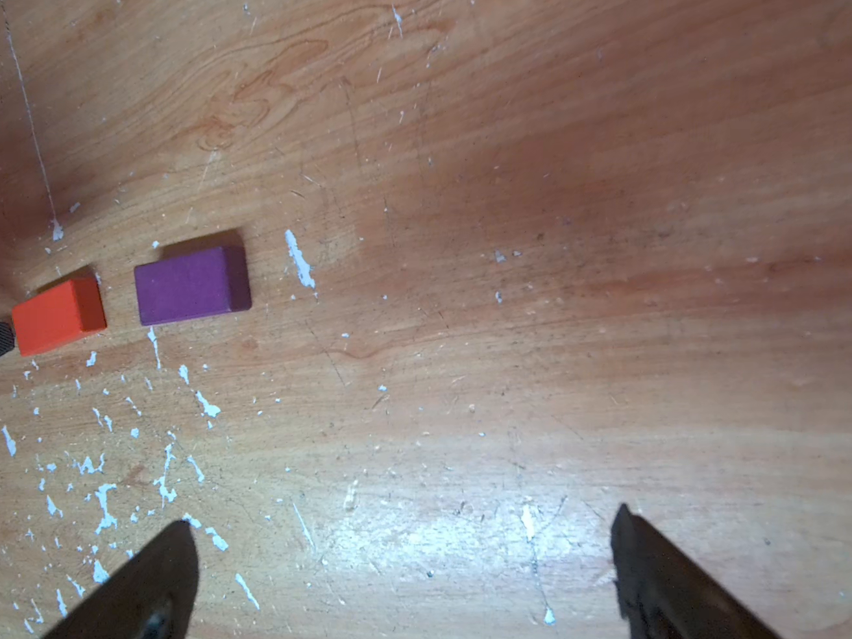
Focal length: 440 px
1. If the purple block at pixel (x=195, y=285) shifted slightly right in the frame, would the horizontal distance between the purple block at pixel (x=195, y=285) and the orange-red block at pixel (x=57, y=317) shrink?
No.
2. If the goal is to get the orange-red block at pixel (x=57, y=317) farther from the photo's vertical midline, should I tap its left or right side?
Right.
